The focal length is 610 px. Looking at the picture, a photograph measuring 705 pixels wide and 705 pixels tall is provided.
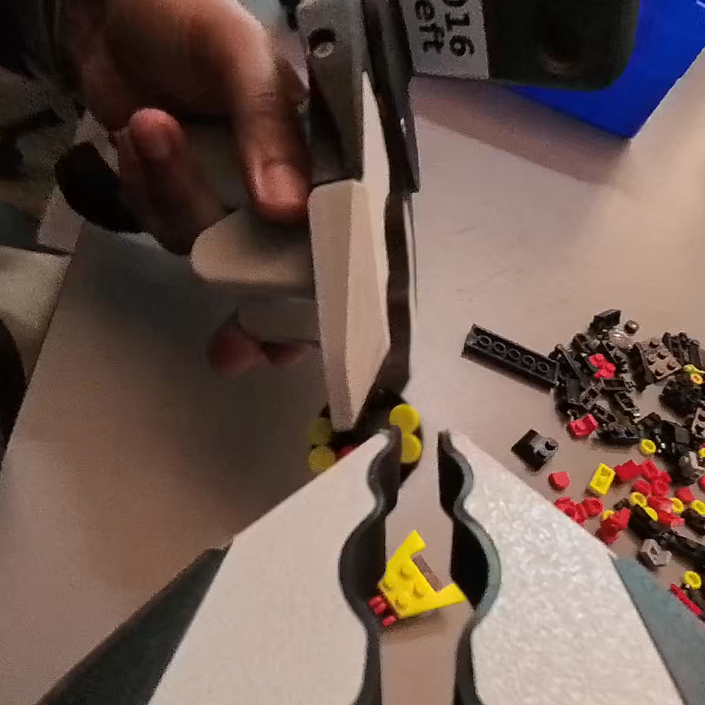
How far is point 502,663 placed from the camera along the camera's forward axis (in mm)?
68

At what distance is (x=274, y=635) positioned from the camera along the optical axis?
7.5cm

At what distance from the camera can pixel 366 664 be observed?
6.9cm

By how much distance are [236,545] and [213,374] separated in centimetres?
16.8

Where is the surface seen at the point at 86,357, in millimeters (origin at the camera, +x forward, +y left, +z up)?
(249, 98, -7)

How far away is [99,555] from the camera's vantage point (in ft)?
0.646

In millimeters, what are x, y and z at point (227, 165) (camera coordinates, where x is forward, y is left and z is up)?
(228, 39, 56)

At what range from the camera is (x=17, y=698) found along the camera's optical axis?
0.537 ft

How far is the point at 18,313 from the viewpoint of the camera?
0.326 metres

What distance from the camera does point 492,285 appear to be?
343mm

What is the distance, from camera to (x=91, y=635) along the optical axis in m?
0.180

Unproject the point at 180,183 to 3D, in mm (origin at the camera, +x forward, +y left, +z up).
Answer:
(224, 54, 49)

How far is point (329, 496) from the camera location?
10.5cm
